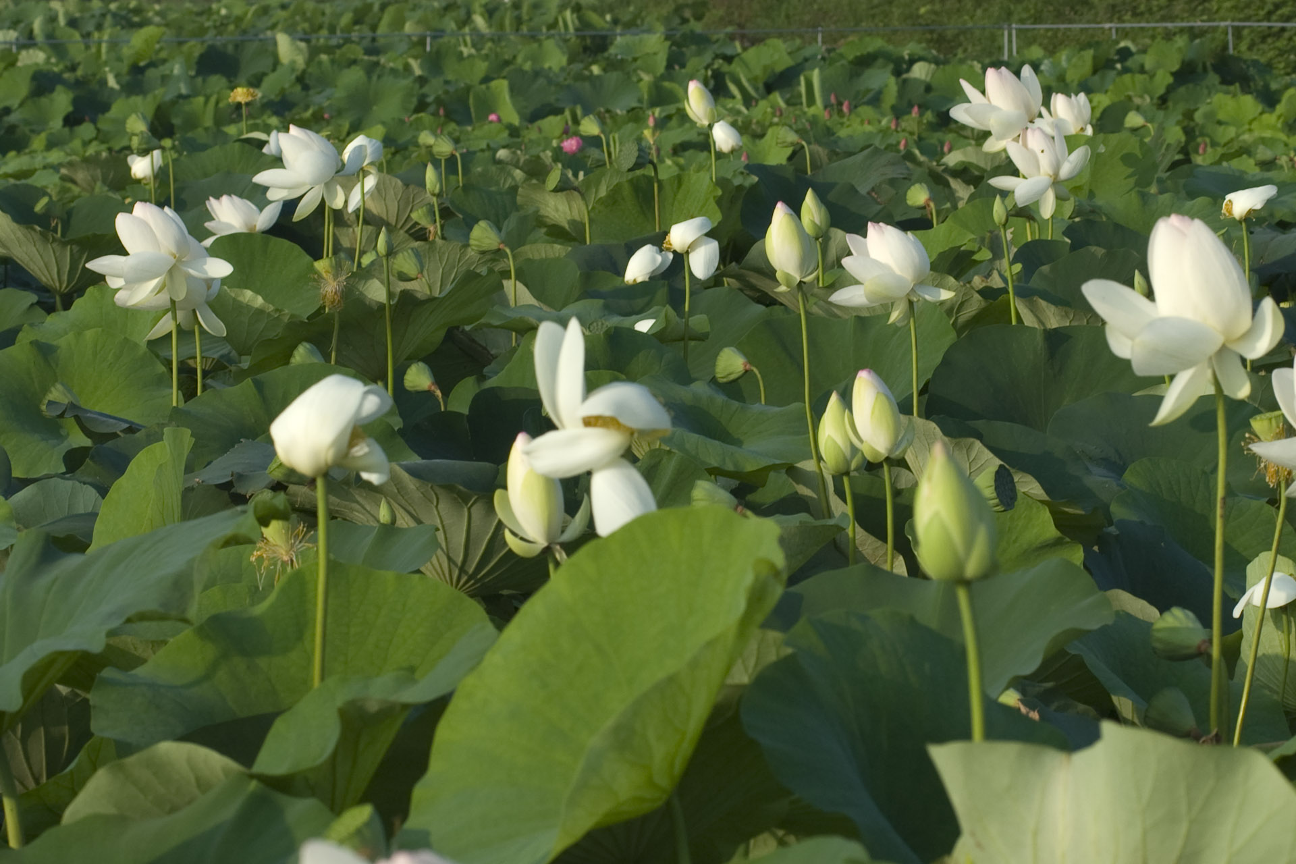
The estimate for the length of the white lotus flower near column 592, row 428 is 0.16 meters.
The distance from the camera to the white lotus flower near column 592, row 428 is 1.43 meters.
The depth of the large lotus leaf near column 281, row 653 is 1.56 meters.
